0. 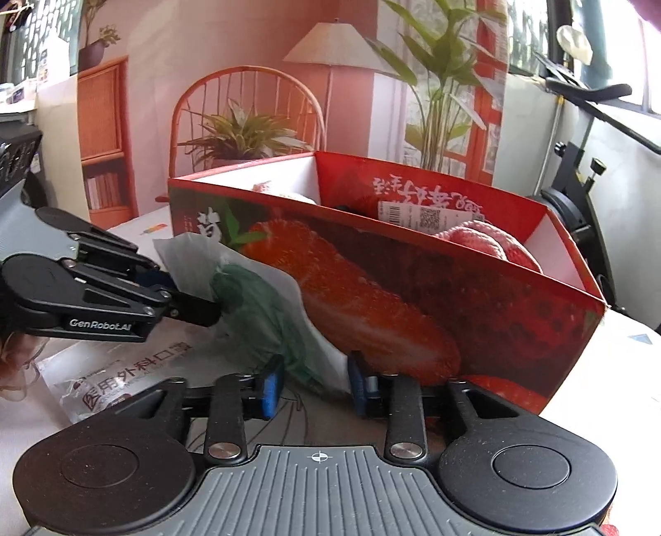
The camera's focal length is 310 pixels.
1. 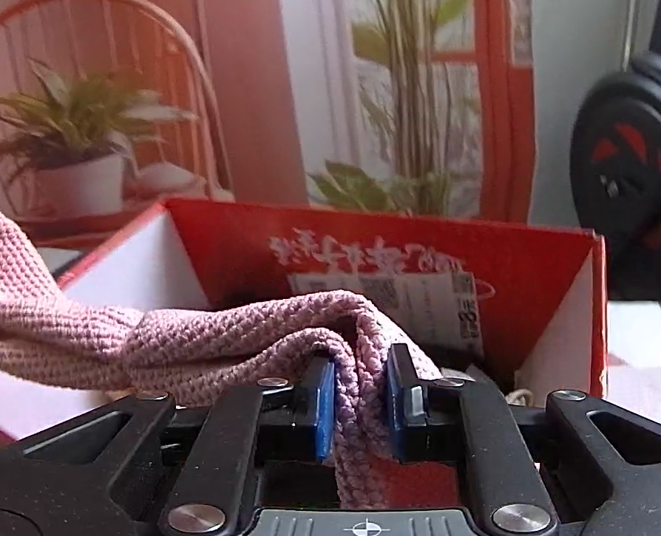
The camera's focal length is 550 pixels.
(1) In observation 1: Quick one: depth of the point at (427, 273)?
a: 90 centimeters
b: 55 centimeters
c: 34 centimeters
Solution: c
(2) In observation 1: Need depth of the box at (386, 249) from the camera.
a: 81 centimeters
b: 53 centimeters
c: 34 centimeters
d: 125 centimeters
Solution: c
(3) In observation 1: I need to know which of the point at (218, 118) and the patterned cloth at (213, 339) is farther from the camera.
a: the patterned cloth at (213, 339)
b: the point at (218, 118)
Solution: b
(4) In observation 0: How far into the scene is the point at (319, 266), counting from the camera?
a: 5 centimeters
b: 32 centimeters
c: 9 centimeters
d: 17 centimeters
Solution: d
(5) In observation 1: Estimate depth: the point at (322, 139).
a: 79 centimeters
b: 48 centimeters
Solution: a
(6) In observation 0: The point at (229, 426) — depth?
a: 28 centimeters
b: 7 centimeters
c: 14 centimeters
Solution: b
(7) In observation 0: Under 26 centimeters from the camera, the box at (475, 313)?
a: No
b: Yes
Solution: b
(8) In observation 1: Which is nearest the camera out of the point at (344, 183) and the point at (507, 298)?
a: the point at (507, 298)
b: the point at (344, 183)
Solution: a
